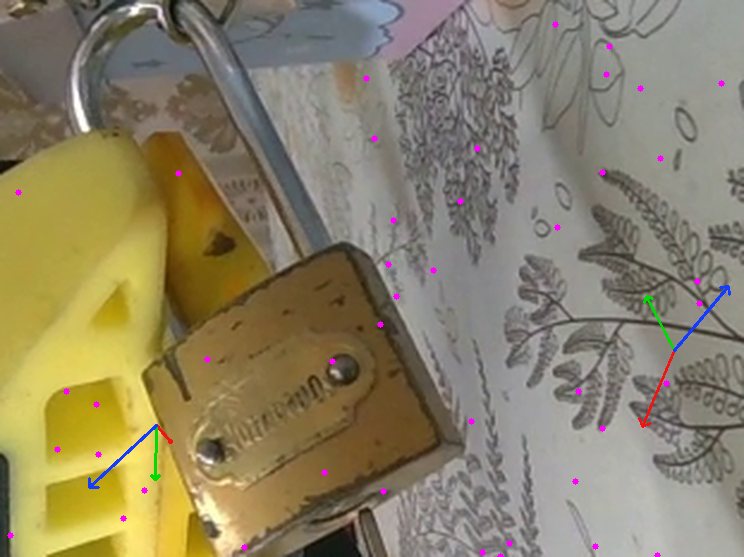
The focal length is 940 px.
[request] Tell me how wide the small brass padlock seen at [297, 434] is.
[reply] ~1.1 inches
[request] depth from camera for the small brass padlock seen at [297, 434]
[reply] ~3.9 inches
